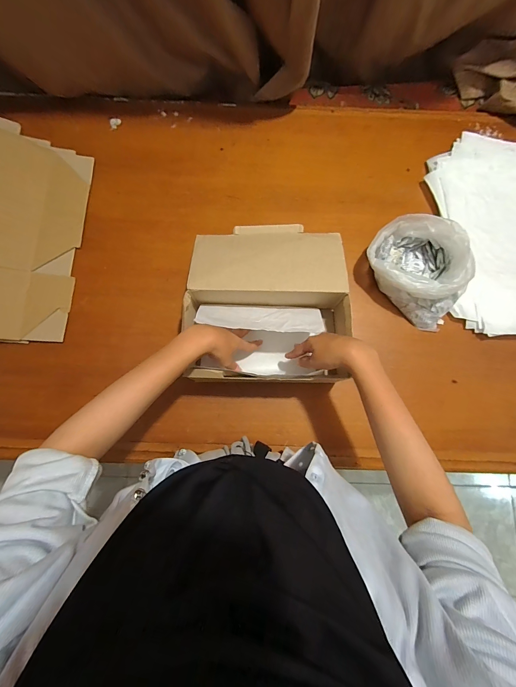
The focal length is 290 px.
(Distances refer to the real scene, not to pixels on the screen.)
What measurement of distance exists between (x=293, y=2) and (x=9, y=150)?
597 mm

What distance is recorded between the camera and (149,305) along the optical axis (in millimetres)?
586

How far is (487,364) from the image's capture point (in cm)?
55.6

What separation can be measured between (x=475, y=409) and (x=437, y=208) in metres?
0.414

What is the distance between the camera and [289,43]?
0.537 metres

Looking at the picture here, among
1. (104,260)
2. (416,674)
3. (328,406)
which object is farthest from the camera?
(104,260)

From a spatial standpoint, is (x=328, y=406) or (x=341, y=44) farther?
(x=341, y=44)

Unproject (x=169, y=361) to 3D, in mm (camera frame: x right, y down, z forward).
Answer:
(-112, 22, 371)

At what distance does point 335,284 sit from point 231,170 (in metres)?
0.380

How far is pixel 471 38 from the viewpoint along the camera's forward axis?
2.082 ft

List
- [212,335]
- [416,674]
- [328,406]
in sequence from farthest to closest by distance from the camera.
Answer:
1. [328,406]
2. [212,335]
3. [416,674]

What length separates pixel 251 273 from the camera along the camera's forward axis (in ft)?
1.624

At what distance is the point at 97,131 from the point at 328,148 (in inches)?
20.32

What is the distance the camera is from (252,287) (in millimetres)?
475

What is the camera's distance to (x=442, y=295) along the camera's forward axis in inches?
19.72

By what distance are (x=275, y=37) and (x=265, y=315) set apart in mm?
532

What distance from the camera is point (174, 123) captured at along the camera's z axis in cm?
65.8

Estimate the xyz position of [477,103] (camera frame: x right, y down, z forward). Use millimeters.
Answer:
(525, -577, 699)

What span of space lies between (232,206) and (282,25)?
309 mm

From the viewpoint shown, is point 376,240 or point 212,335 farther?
point 376,240

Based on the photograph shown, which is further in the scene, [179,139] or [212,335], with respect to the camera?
[179,139]

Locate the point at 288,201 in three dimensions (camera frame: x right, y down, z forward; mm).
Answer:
(67, -311, 639)

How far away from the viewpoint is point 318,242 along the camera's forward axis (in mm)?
525
